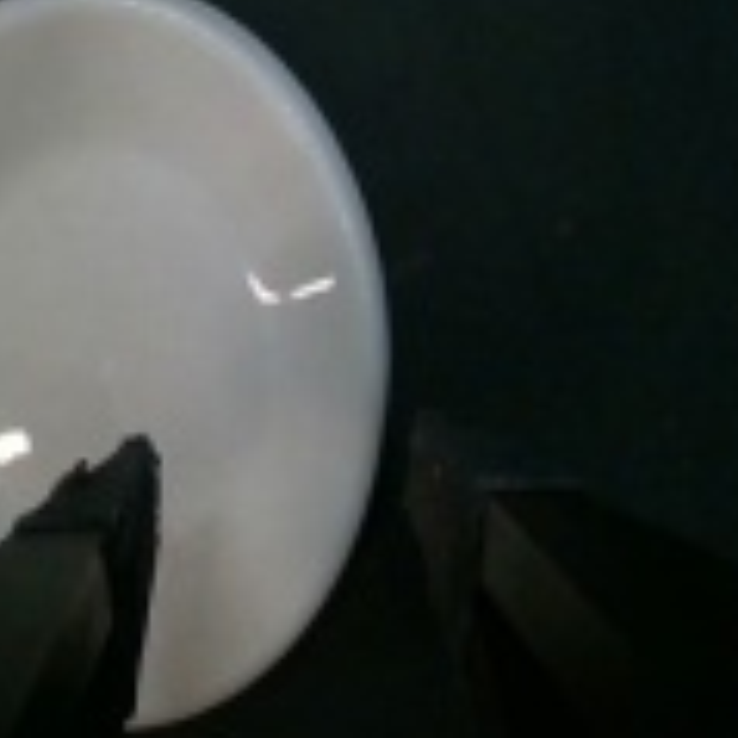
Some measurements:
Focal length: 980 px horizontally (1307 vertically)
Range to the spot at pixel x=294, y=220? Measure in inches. 6.2 inches
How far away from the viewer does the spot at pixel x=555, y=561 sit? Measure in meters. 0.102 meters
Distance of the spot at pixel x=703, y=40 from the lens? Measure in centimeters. 16.5 centimeters
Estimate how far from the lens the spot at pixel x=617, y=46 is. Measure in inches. 6.5 inches
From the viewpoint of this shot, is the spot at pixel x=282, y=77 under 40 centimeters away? yes
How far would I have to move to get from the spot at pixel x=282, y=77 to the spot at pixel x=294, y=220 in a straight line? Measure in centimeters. 1.7 centimeters
